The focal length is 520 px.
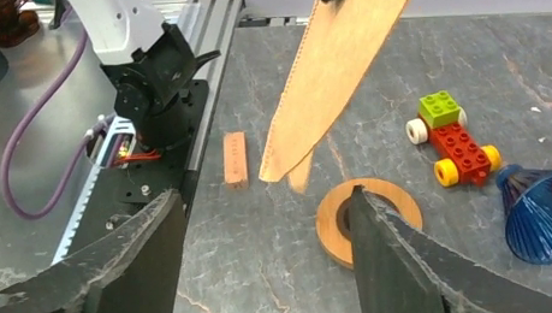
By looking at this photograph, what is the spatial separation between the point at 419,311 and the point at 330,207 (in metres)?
0.431

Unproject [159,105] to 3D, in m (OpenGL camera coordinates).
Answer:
(-0.119, 0.052, -0.529)

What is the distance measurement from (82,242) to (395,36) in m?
0.478

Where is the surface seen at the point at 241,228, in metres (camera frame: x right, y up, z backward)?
(-0.036, -0.073, -0.538)

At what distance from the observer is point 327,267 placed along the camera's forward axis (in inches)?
19.62

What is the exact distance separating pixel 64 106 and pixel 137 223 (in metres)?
0.636

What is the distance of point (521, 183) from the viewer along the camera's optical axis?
46.4 centimetres

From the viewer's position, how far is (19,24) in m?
0.808

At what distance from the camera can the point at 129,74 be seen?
506 millimetres

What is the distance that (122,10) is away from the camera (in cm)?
47.0

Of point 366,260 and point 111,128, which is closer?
point 366,260

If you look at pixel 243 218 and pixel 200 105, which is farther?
pixel 200 105

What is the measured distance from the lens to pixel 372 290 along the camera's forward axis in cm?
12.0

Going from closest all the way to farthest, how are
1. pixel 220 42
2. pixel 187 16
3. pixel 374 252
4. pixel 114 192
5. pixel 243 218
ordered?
pixel 374 252
pixel 243 218
pixel 114 192
pixel 220 42
pixel 187 16

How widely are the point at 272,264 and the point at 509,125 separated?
31.1 cm

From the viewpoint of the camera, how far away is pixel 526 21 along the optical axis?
70.4 cm

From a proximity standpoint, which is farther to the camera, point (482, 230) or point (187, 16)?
point (187, 16)

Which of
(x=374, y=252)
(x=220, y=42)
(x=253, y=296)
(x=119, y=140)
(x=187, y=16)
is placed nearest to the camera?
(x=374, y=252)

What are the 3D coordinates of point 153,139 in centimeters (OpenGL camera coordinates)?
(-13.9, 2.0, -58.7)

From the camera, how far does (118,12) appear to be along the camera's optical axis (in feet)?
1.535

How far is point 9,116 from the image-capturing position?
694 millimetres

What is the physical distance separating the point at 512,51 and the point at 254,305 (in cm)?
46.2
